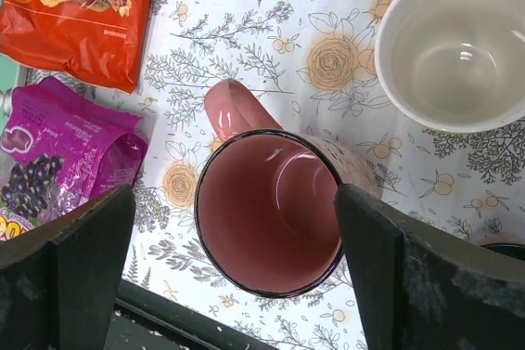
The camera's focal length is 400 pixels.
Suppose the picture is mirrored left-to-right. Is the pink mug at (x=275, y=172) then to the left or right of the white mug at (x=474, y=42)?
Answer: right
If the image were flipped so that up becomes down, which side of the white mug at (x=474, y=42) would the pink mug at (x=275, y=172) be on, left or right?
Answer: left
